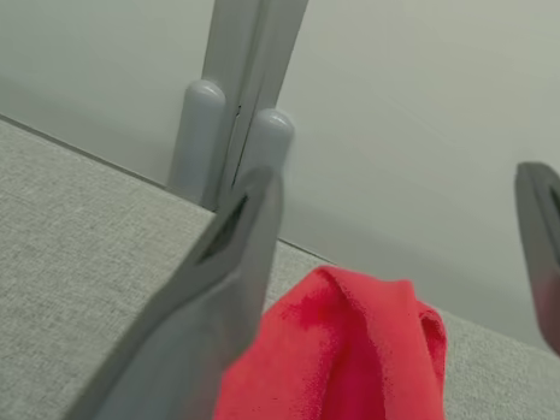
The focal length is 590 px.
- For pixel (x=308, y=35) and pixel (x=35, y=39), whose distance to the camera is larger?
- Pixel (x=35, y=39).
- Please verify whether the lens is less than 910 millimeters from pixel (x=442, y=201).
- Yes.
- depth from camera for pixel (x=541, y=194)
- Approx. 91 millimeters.
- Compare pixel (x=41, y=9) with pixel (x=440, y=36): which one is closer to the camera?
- Pixel (x=440, y=36).
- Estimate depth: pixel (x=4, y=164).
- Approx. 294 millimeters.
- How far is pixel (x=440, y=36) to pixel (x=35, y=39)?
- Approx. 388 millimeters.
